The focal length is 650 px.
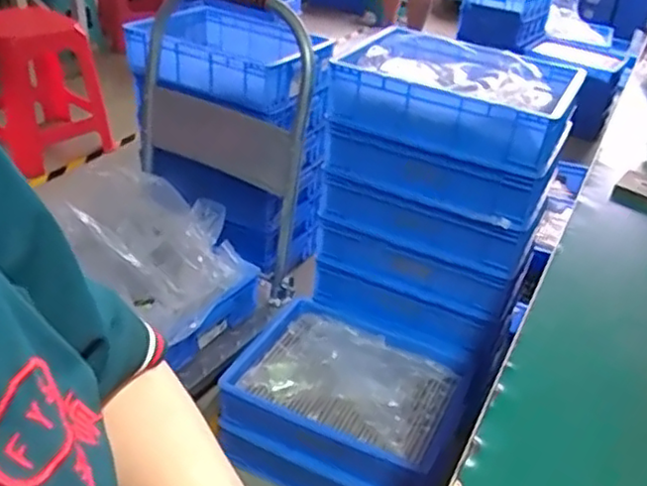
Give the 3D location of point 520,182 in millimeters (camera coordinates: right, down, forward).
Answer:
(329, -100, 1071)

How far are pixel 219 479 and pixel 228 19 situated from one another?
1.489 m

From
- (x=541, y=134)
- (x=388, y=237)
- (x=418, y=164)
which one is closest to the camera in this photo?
(x=541, y=134)

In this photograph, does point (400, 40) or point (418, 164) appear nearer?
point (418, 164)

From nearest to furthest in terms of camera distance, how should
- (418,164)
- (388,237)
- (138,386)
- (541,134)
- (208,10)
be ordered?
1. (138,386)
2. (541,134)
3. (418,164)
4. (388,237)
5. (208,10)

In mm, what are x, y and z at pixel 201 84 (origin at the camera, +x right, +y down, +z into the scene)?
(-263, -342, 1433)

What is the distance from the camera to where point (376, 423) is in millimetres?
1137

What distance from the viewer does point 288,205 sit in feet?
4.414

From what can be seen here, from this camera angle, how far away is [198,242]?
1.305m

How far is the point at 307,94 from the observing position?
1323 millimetres

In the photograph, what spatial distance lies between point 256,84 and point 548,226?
3.120 ft

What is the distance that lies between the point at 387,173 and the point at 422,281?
0.734 feet

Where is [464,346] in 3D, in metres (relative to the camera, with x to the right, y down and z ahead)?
(0.276, 0.203, 1.266)

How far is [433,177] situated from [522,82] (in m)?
0.219

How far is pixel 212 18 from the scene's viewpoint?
5.441 feet

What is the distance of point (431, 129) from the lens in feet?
3.574

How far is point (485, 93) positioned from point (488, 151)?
0.148m

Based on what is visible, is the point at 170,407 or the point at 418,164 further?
the point at 418,164

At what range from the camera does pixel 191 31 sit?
66.13 inches

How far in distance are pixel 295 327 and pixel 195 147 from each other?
44.9 centimetres

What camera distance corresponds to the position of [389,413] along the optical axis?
1.138 m

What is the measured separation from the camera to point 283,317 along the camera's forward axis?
4.378ft
